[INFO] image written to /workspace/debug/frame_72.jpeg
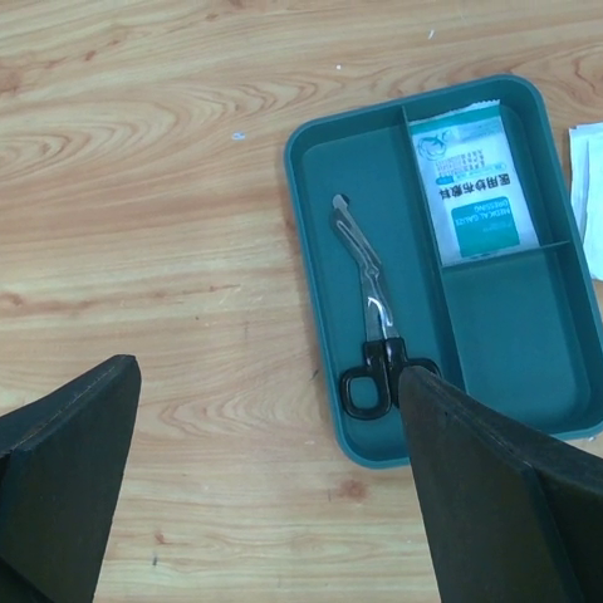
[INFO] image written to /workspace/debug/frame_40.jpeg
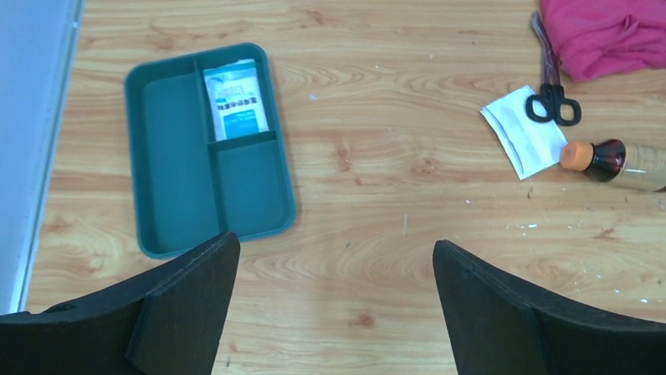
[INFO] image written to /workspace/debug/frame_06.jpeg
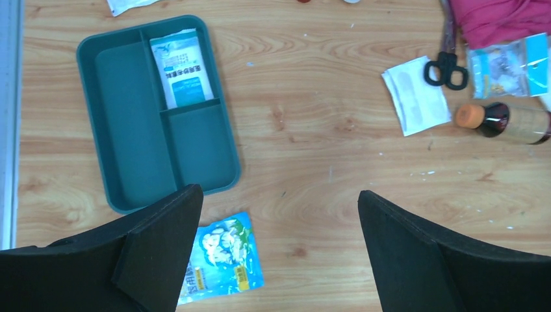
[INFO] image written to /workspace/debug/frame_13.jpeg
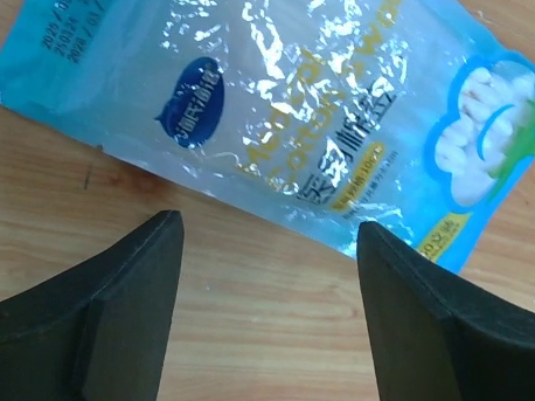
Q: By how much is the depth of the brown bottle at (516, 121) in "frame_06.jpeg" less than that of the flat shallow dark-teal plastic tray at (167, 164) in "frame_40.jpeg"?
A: 6.8 cm
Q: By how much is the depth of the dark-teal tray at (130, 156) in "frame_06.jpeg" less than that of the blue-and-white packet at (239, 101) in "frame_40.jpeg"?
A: 5.7 cm
